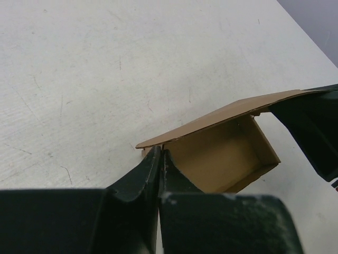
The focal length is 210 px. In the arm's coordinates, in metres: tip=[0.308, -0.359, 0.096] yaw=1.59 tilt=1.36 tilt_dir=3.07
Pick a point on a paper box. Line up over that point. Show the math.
Paper box: at (221, 153)
Going straight down, the gripper lands at: (136, 177)
Offset right in the image ≈ 0.108 m
Offset up in the image ≈ 0.040 m
Image right, in the arm's axes = (cos(yaw), sin(yaw)) = (cos(1.59), sin(1.59)) = (-0.019, 1.000)
Image up, in the arm's axes = (-sin(yaw), cos(yaw)) = (-1.000, -0.019)
Move = offset right × image right + offset up × image up = 0.108 × (-0.019, 1.000) + 0.040 × (-1.000, -0.019) = (-0.042, 0.107) m
New position = tip + move = (0.308, -0.359) + (-0.042, 0.107) = (0.266, -0.252) m
Distance to move = √((-0.042)² + 0.107²) = 0.115 m
Lined up before moving (within 0.02 m)? 0.115 ≥ 0.02, so no
